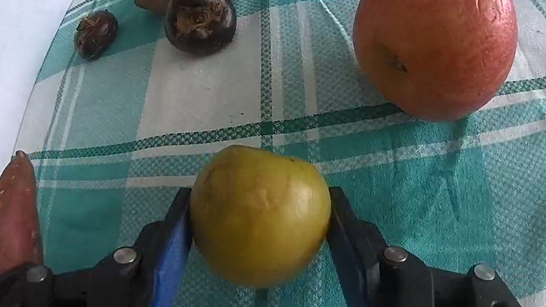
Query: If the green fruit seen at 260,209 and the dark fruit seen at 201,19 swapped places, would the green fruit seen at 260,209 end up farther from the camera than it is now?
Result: yes
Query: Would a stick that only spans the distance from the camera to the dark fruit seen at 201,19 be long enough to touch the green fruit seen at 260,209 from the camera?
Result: yes
